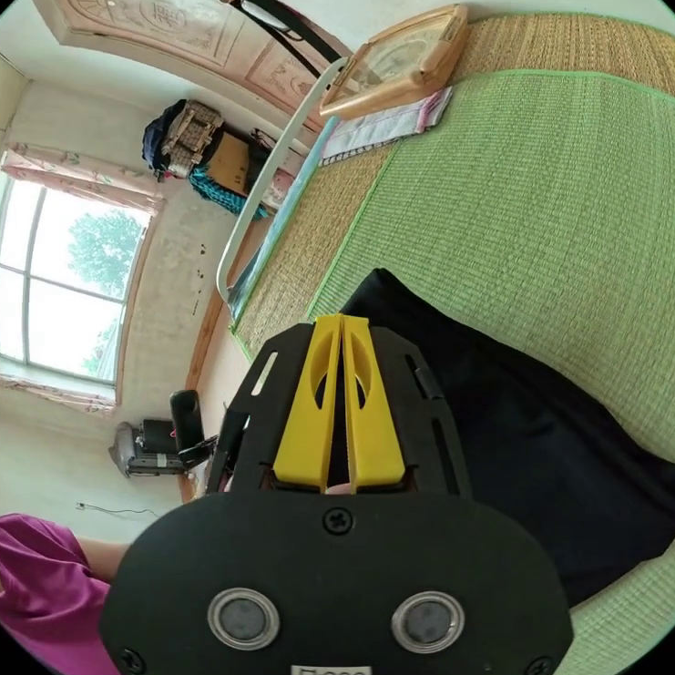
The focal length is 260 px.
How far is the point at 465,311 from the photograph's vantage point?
33.9cm

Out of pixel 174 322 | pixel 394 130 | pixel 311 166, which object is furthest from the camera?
pixel 174 322

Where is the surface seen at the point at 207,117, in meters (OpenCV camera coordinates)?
(-1.201, -1.985, 1.630)

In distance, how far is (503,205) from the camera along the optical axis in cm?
31.0

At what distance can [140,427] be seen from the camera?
388.2 cm

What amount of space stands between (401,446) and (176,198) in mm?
3798

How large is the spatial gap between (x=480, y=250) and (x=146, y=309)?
4100 mm

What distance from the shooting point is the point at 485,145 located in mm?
331

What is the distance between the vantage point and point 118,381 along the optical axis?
3308 millimetres

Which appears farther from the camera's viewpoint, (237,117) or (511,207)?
(237,117)

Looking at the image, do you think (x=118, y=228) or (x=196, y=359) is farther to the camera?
(x=196, y=359)

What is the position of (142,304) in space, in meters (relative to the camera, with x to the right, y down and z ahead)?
(-2.808, -0.441, 3.070)

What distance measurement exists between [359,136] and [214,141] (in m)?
2.222

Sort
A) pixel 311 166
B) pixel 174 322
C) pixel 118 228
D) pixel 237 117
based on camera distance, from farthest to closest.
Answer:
pixel 174 322
pixel 118 228
pixel 237 117
pixel 311 166

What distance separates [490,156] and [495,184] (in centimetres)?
6.5

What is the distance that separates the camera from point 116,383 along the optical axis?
3.304m

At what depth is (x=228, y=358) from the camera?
311.7cm

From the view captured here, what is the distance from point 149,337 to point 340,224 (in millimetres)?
3970

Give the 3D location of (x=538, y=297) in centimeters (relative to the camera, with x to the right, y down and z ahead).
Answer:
(25.6, -4.8, 26.5)

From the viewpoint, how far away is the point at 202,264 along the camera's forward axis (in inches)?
129.31

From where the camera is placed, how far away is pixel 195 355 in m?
3.834

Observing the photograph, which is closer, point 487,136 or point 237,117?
point 487,136

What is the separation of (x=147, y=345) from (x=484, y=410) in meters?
4.380
